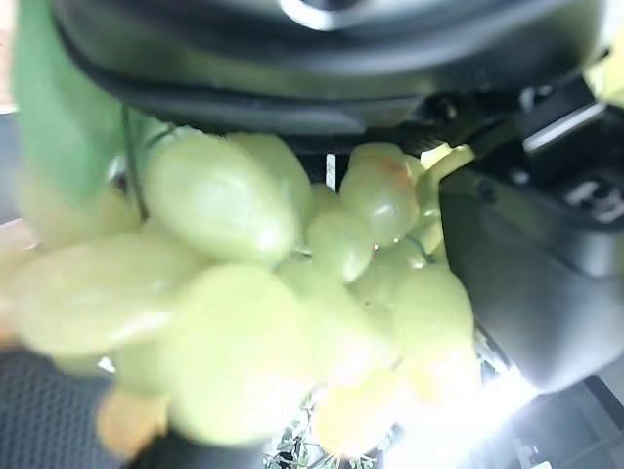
> Which has the larger distance to the camera, the point at (x=380, y=188) or the point at (x=533, y=295)?
point at (x=380, y=188)
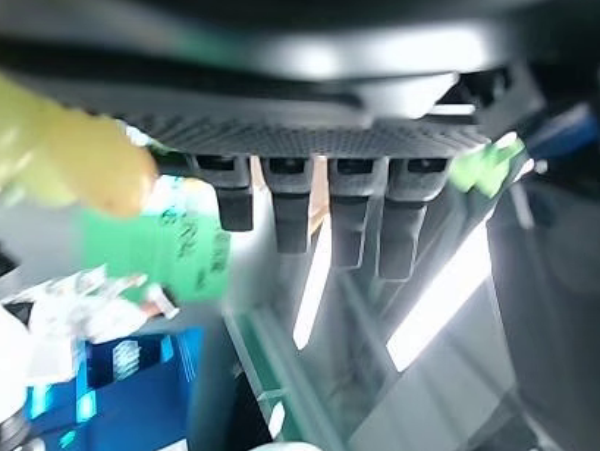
> Which has the larger distance to the camera, the point at (x=442, y=85) or the point at (x=461, y=141)?
point at (x=461, y=141)
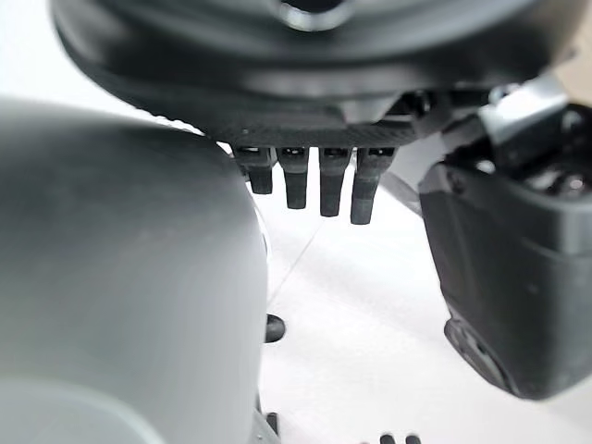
> Which has the larger distance to the camera, the point at (x=289, y=250) or the point at (x=100, y=343)?
point at (x=289, y=250)
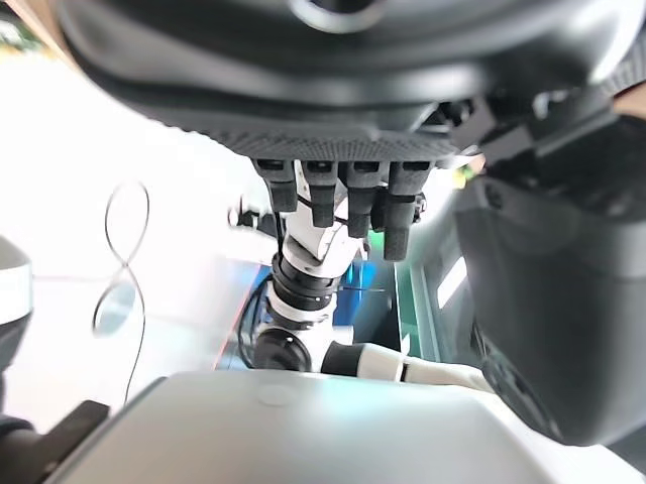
> Which has the larger distance to the camera, the point at (x=263, y=445) or the point at (x=94, y=411)?
point at (x=94, y=411)
